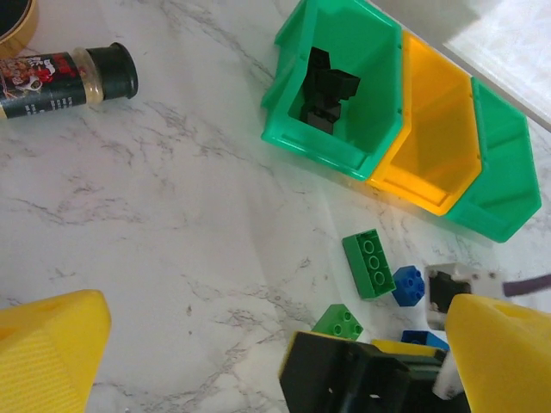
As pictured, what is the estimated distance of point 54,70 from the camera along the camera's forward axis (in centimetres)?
22.5

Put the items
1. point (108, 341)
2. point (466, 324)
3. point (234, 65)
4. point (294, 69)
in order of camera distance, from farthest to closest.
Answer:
1. point (234, 65)
2. point (294, 69)
3. point (108, 341)
4. point (466, 324)

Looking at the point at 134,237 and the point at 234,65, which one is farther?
the point at 234,65

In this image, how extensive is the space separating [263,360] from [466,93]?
1.268 feet

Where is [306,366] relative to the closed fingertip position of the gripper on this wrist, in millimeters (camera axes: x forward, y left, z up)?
(111, -19, -70)

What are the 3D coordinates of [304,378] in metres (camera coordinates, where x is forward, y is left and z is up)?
(0.204, -0.018, -0.106)

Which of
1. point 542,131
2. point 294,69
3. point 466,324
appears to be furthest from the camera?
point 542,131

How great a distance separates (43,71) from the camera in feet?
0.728

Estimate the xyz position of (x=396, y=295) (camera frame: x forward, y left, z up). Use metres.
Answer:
(0.359, -0.131, -0.097)

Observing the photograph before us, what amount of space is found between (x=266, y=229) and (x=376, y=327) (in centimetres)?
15.3

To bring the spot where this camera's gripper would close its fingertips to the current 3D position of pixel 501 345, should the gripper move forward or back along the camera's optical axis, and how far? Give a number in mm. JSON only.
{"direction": "back", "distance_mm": 22}

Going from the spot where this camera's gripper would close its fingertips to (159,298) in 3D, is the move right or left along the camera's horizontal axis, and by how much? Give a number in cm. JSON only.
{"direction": "left", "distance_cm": 8.7}

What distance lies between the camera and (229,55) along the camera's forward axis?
1.145 ft

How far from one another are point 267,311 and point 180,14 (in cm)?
29.9

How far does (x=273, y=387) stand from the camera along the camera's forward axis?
27.2 centimetres

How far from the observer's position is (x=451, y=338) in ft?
0.305

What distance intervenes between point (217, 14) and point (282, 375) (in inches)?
13.82

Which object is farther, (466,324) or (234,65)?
(234,65)

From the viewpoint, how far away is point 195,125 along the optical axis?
308 millimetres

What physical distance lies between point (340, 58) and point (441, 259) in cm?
27.9

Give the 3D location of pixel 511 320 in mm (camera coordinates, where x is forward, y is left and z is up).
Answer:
(74, -53, -26)

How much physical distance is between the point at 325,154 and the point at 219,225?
0.402 feet

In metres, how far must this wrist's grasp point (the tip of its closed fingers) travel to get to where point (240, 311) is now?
0.194

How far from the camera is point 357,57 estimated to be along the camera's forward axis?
41.0cm

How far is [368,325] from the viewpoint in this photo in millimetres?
335

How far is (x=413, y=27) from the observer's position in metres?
0.567

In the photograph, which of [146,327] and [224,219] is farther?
[224,219]
